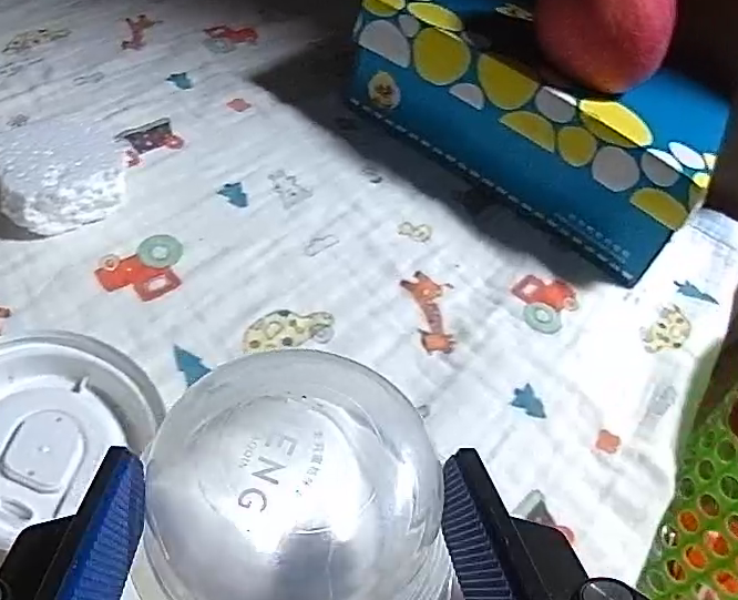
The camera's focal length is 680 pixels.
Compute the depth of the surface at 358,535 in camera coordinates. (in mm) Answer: 133 millimetres
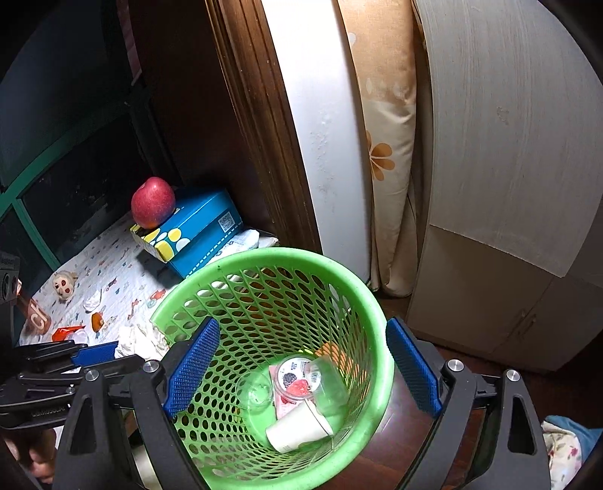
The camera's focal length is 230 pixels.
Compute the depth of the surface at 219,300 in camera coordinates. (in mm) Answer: 300 millimetres
